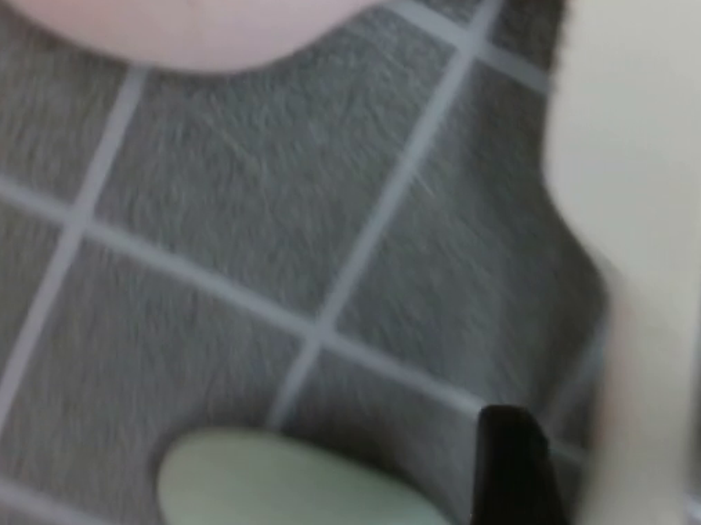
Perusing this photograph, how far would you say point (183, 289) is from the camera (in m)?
0.150

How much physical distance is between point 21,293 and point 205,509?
0.051 metres

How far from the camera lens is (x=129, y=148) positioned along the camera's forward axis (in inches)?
5.59

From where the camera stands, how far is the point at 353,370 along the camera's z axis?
0.506 feet

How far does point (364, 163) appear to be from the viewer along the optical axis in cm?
14.1

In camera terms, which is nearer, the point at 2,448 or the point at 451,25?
the point at 451,25

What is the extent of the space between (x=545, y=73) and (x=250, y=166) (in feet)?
0.166

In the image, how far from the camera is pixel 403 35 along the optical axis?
133 millimetres

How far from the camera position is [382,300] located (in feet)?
0.490

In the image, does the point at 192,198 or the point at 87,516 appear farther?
the point at 87,516

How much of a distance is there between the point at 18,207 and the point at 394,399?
76mm

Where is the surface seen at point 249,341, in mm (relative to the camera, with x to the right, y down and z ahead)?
(-19, 15, 153)

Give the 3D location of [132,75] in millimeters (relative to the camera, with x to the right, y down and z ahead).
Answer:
(-36, -31, 138)

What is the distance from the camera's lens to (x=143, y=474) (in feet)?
0.536

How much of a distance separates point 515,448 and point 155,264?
0.255 ft

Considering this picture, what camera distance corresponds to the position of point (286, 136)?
13.9 centimetres
